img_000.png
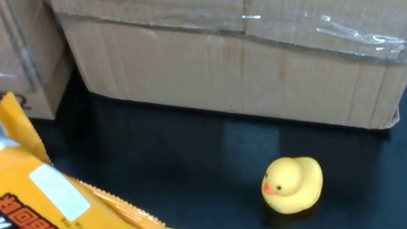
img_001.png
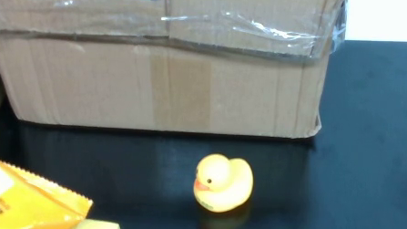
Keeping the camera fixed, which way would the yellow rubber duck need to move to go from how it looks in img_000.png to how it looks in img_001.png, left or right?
left
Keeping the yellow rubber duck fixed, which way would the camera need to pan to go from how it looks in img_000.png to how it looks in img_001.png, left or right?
right
